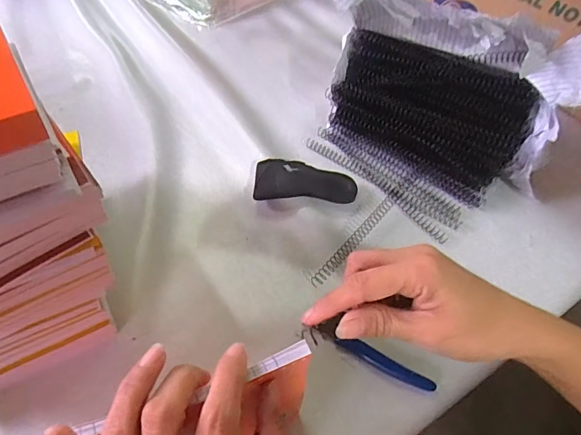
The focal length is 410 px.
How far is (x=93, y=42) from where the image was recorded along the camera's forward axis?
658mm

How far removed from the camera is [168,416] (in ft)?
0.63

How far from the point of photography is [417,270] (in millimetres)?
238

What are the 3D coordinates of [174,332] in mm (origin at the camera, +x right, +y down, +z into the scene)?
(-107, 107, 376)

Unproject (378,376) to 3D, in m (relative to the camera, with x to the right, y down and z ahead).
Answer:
(0.078, 0.141, 0.360)

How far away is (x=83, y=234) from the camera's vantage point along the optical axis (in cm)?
29.9

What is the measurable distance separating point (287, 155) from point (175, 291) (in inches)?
8.83

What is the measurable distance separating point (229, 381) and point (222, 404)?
0.01 m

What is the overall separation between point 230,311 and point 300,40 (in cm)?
49.9

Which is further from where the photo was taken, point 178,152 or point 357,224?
point 178,152

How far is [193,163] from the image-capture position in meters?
0.51

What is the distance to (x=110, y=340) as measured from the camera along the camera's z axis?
0.37 m

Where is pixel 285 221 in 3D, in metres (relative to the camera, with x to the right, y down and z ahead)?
(-0.006, 0.004, 0.460)

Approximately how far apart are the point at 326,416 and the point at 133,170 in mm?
354

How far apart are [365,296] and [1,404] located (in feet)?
1.04

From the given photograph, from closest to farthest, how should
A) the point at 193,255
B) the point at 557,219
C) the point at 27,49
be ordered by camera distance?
the point at 193,255 < the point at 557,219 < the point at 27,49

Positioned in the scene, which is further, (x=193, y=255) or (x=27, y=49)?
(x=27, y=49)

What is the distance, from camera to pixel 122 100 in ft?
1.88

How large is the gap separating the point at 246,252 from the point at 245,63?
35.5cm

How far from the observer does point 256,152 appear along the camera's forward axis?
0.52 m

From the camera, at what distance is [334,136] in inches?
21.23

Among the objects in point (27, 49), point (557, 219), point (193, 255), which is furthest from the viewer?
point (27, 49)

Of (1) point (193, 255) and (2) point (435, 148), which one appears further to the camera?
(2) point (435, 148)
